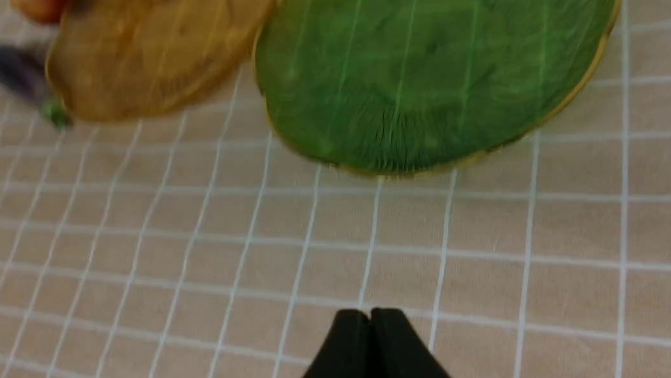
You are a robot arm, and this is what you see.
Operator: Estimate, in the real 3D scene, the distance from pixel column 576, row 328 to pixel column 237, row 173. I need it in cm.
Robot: 23.9
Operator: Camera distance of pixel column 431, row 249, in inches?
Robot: 13.2
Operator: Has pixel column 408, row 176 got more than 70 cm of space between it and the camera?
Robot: No.
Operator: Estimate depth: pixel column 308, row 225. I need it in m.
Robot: 0.374
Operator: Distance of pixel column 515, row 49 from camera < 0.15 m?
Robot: No.
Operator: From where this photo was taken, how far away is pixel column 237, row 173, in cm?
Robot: 41.0
